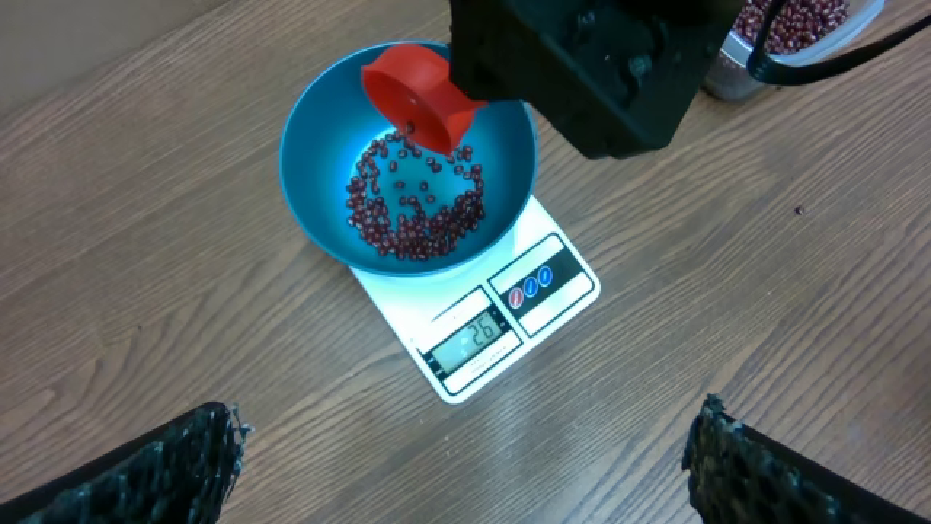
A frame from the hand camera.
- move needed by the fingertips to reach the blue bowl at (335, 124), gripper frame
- Left 9.7 centimetres, up 1.1 centimetres, forward 28.5 centimetres
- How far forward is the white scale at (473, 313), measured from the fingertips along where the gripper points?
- Approx. 23.6 centimetres
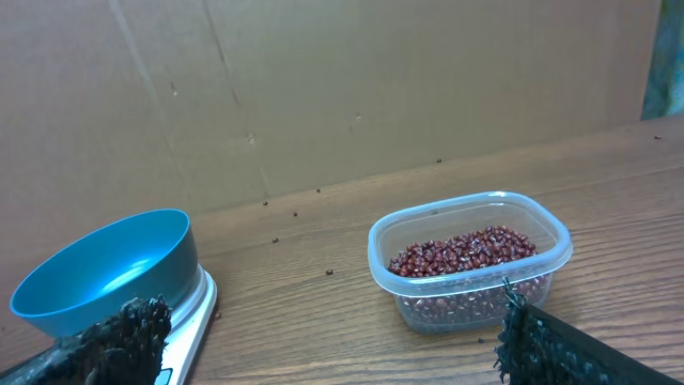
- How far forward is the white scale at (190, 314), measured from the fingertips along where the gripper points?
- Approx. 19.8 centimetres
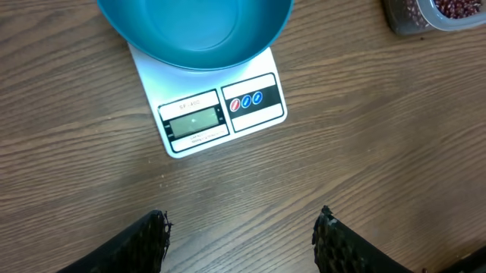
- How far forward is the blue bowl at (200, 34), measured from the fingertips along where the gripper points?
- Approx. 21.1 centimetres
